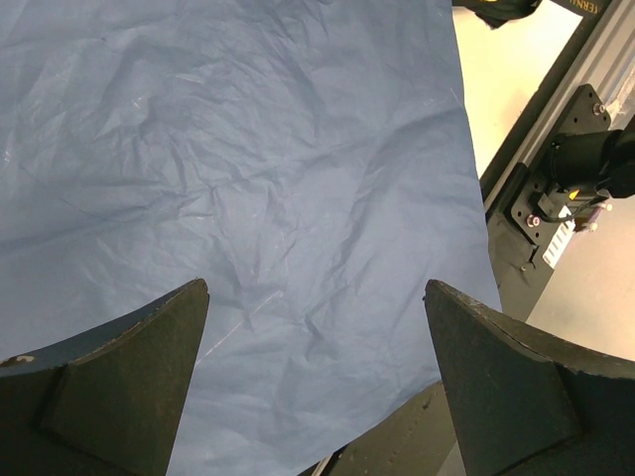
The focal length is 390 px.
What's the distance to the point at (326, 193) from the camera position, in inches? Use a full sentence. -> The point at (326, 193) appears at a camera distance of 13.6 inches.
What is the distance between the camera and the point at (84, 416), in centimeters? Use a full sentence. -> The point at (84, 416) appears at a camera distance of 7.2 centimeters.
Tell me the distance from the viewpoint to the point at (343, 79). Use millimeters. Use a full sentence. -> The point at (343, 79) lies at roughly 338 millimeters from the camera.
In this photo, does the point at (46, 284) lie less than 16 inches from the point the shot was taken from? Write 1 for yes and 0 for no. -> 1
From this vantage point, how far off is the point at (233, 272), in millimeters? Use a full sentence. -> From where the picture was taken, the point at (233, 272) is about 318 millimeters away.
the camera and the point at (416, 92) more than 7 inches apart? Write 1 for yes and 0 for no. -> 1
